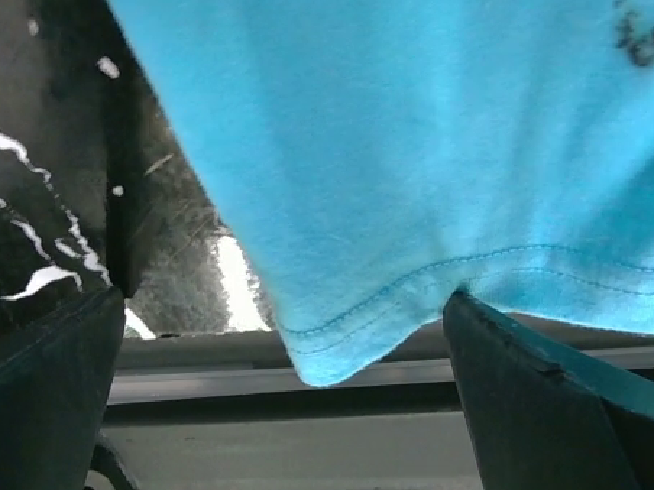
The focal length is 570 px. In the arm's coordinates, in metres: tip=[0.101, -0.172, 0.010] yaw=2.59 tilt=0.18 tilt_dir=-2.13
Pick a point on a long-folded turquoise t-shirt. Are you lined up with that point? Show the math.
Long-folded turquoise t-shirt: pixel (434, 87)
Spot straight below the gripper: (282, 306)
Error right in the image: about 0.029 m
Error up in the image: about 0.064 m
Image right, in the arm's axes = (cos(yaw), sin(yaw)) = (cos(2.59), sin(2.59)) = (-0.852, 0.524)
Image up, in the arm's axes = (-sin(yaw), cos(yaw)) = (-0.524, -0.852)
Move = error right * image right + error up * image up = 0.029 * (-0.852, 0.524) + 0.064 * (-0.524, -0.852) = (-0.058, -0.039) m
Target = tip + move = (0.101, -0.172) + (-0.058, -0.039) = (0.043, -0.211) m
Distance to move = sqrt((-0.058)^2 + (-0.039)^2) = 0.070 m
Lined up (within 0.02 m)? 0.070 >= 0.02, so no
